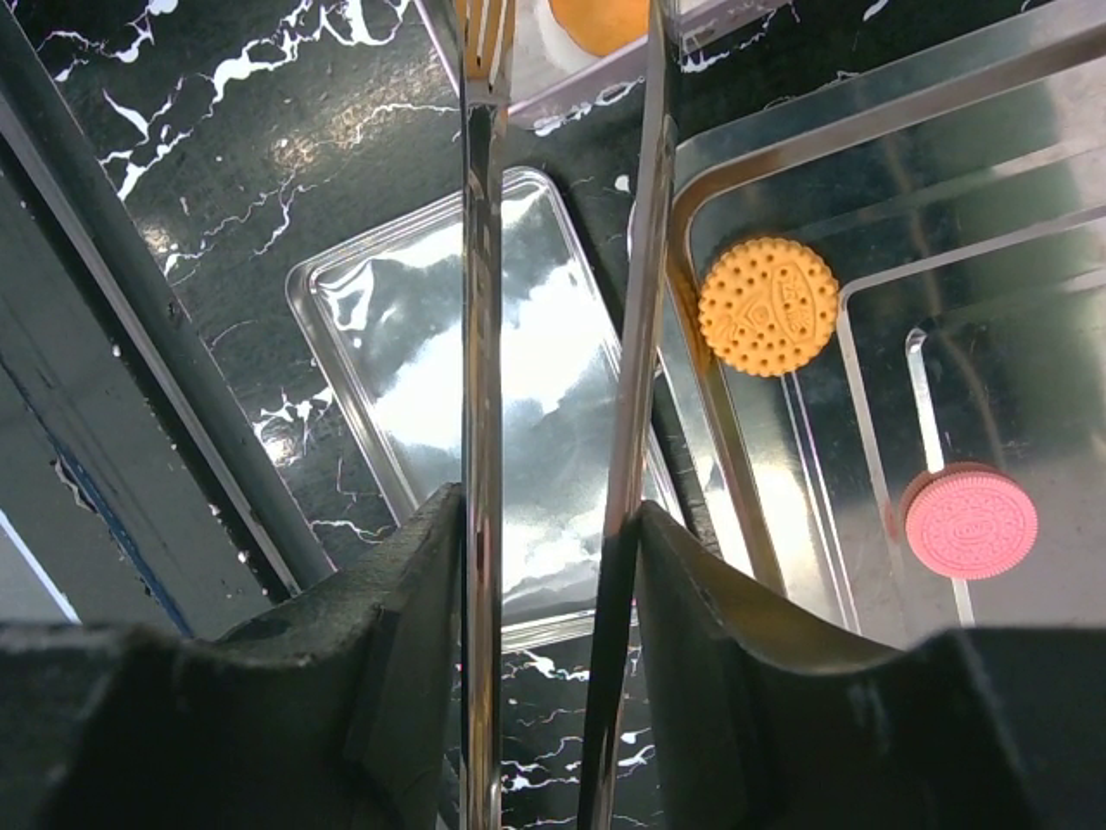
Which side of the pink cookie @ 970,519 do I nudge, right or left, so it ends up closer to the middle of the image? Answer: Right
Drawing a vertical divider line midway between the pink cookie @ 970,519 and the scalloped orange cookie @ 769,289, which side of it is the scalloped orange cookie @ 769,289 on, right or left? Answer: Left
